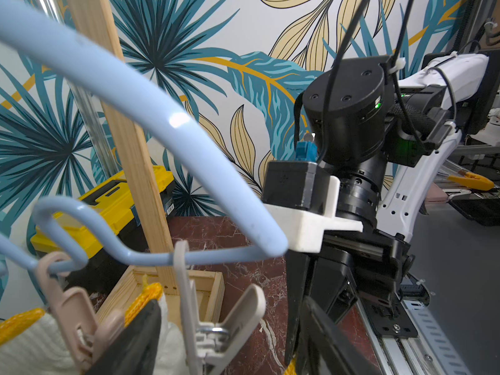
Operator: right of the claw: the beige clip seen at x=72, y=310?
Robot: no
